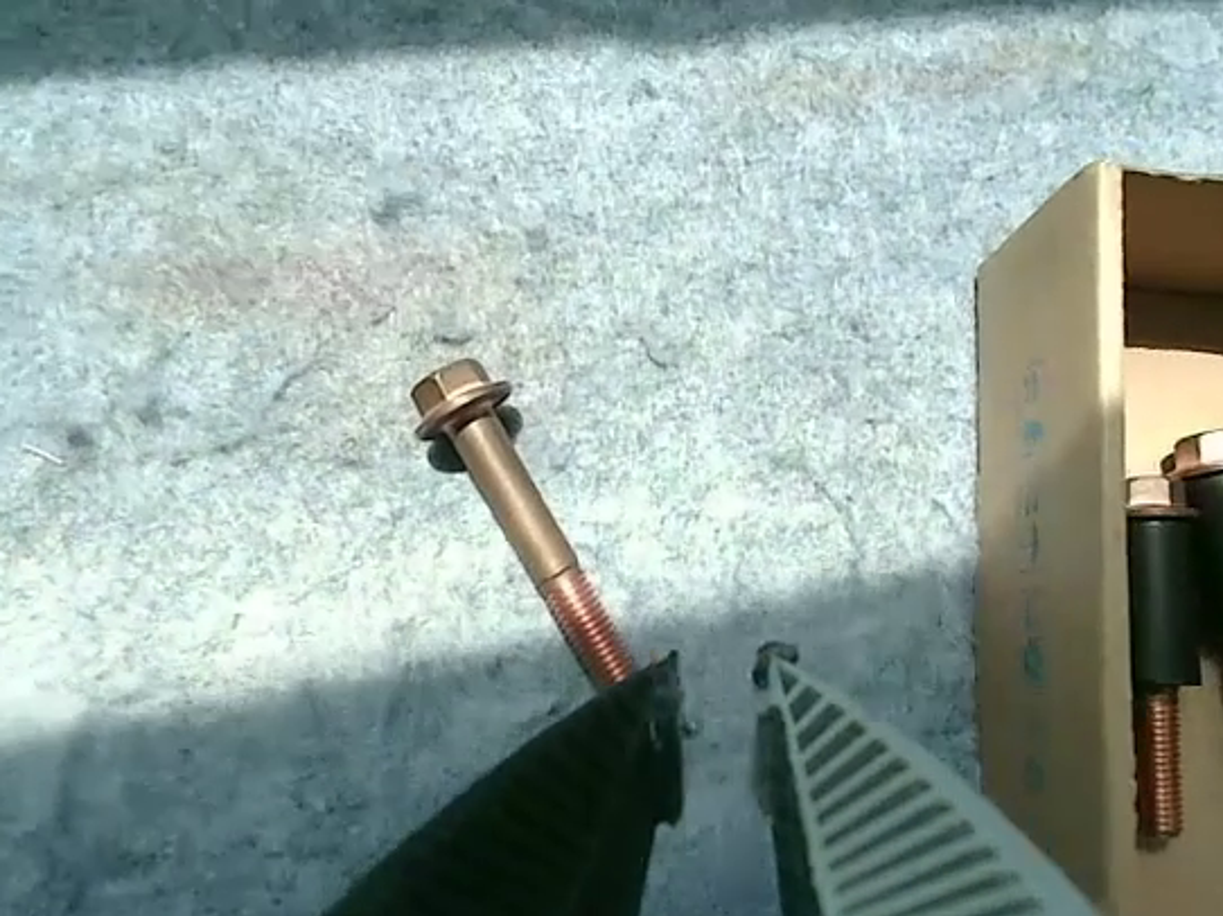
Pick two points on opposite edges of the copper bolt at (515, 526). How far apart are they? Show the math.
True size ≈ 6.0 cm
Edge pixels: (444, 368), (573, 654)
Apparent size = sqrt((573 - 444)^2 + (654 - 368)^2) = 314 px
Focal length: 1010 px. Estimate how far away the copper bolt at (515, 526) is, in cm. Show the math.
Depth = focal length * true size / apparent size = 1010 * 6.0 / 314 = 19.3 cm
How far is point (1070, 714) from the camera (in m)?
0.180
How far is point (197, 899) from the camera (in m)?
0.182
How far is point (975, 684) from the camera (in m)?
0.218
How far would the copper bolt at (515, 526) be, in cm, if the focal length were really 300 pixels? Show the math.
Depth = focal length * true size / apparent size = 300 * 6.0 / 314 = 5.7 cm
